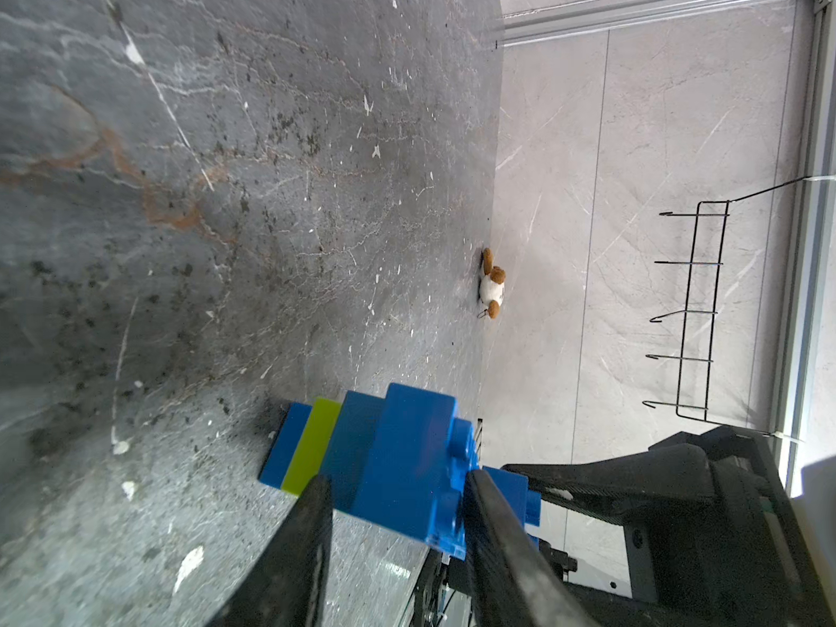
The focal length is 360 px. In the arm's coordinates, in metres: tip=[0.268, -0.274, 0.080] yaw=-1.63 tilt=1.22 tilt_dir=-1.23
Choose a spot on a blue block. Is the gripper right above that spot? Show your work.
Blue block: at (273, 473)
Going straight down, the gripper lands at: (213, 449)
Gap right in the image ≈ 0.022 m
Gap up in the image ≈ -0.020 m
Image right, in the arm's axes = (cos(yaw), sin(yaw)) = (cos(-1.63), sin(-1.63)) = (-0.059, -0.998)
Image up, in the arm's axes = (-sin(yaw), cos(yaw)) = (0.998, -0.059)
Move = gap right × image right + gap up × image up = 0.022 × (-0.059, -0.998) + (-0.020) × (0.998, -0.059) = (-0.021, -0.021) m
Target = tip + move = (0.268, -0.274) + (-0.021, -0.021) = (0.247, -0.295) m
Distance to move = √((-0.021)² + (-0.021)²) = 0.030 m
Lined up (within 0.02 m)? 0.030 ≥ 0.02, so no
